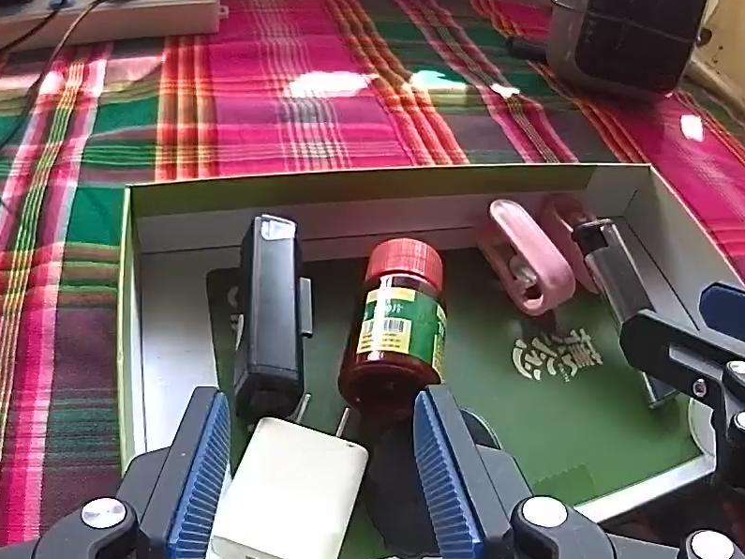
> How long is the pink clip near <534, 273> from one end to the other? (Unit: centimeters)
4.5 cm.
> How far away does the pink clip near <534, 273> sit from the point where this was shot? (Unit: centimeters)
20.9 cm.
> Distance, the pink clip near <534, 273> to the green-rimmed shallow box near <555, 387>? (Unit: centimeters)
4.4 cm.
